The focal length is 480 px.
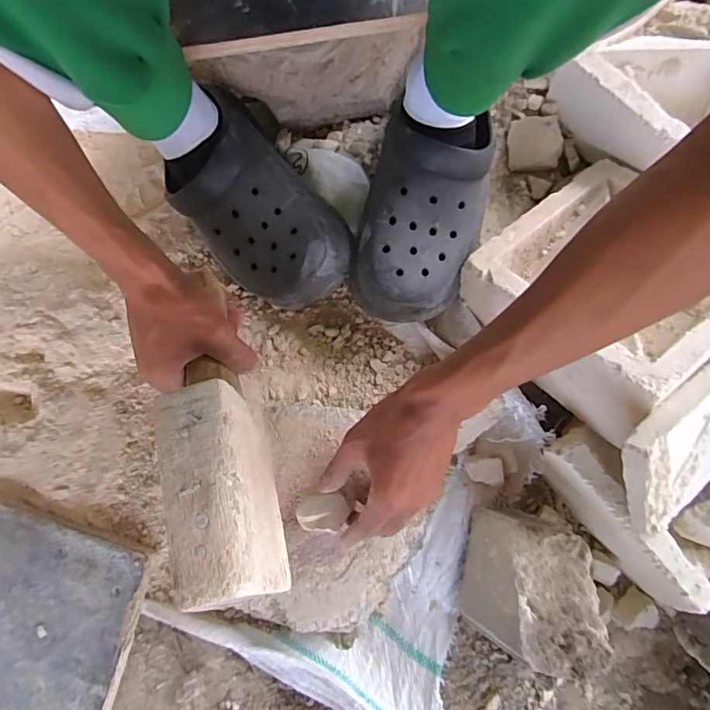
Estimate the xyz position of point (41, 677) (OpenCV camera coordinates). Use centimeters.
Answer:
(-28.7, 29.5, 44.3)

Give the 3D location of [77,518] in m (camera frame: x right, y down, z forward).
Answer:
(-0.262, 0.154, 0.458)

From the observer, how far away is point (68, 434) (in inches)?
18.28

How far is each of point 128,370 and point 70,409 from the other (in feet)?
0.205

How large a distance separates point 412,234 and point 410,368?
0.461ft

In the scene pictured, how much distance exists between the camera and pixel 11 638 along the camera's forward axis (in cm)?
44.6

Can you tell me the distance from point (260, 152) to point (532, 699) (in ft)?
1.914

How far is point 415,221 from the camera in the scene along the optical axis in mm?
443

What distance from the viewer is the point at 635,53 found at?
0.456 m

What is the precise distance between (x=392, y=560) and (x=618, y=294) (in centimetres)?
29.6

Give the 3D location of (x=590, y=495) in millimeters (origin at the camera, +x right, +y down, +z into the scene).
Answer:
(206, 123, 424)

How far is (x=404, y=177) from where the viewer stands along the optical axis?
1.429ft

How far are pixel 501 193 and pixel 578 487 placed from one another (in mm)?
314

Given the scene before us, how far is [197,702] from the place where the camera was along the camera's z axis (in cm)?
46.8

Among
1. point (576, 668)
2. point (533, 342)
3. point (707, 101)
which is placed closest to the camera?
point (533, 342)

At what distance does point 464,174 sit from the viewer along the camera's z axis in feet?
1.448

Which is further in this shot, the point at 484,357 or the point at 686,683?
the point at 686,683

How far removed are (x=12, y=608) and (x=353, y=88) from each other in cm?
59.8

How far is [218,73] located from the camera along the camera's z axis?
475 mm

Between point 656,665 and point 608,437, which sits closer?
point 608,437

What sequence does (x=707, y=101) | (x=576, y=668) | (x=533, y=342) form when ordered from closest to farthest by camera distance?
(x=533, y=342) → (x=576, y=668) → (x=707, y=101)

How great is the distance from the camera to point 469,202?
17.97 inches

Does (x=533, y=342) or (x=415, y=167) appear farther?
(x=415, y=167)
